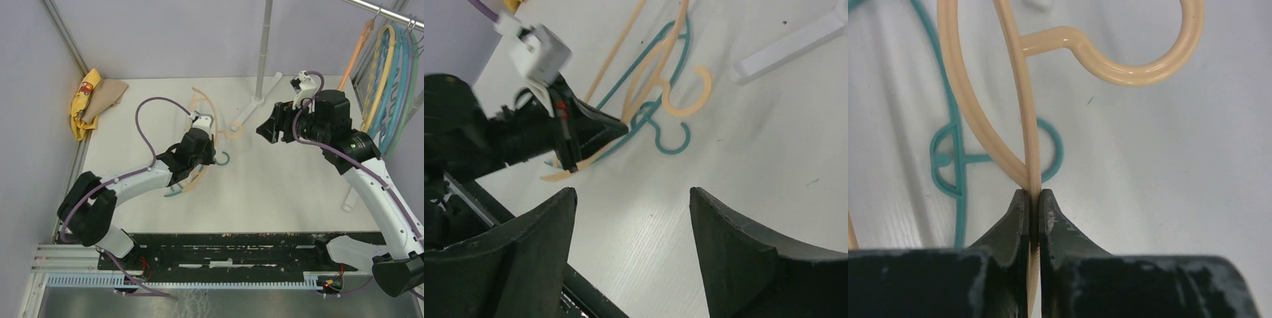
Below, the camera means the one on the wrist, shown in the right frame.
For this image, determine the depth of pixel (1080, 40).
Approximately 13.2 cm

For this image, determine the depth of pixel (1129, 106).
Approximately 28.6 cm

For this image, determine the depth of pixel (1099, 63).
Approximately 13.5 cm

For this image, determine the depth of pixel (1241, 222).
Approximately 31.2 cm

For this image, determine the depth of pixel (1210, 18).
Approximately 32.6 cm

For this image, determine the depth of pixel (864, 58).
Approximately 22.0 cm

